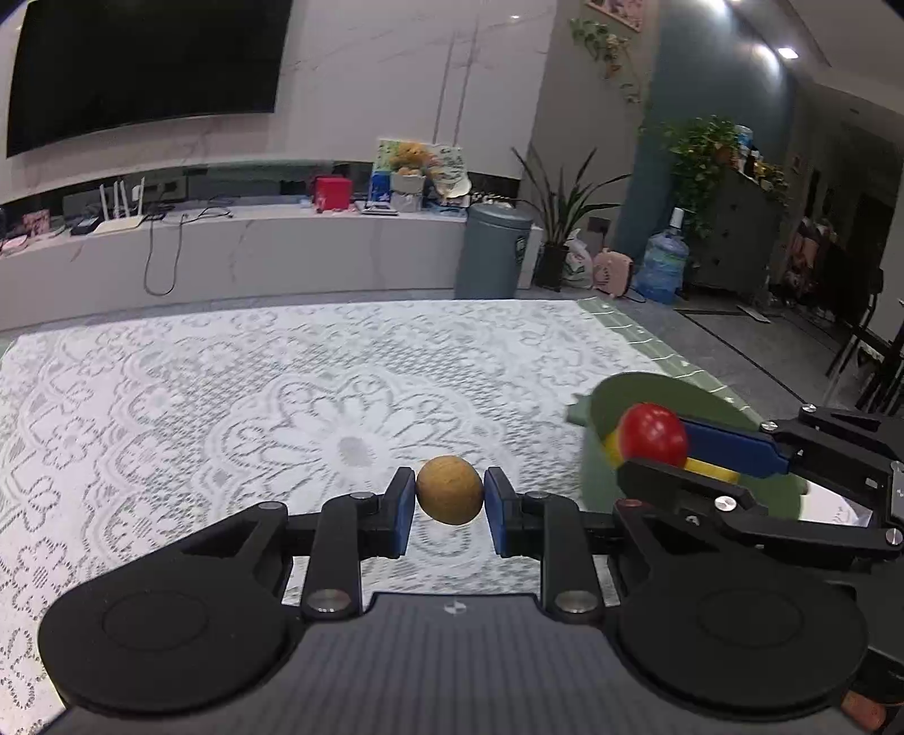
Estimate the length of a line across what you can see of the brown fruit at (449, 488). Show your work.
Real size ≈ 2.7 cm
Opposite edges: (449, 455), (449, 524)
Size in pixels = 524 - 455 = 69 px
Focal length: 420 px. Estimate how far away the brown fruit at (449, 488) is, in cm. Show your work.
Depth = focal length × real size / size in pixels = 420 × 2.7 / 69 = 16.4 cm
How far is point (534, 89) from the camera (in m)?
1.670
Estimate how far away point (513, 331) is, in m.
0.570
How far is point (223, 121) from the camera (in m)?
1.227
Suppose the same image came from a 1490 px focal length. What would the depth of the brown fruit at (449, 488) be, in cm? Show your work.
Depth = focal length × real size / size in pixels = 1490 × 2.7 / 69 = 58.3 cm
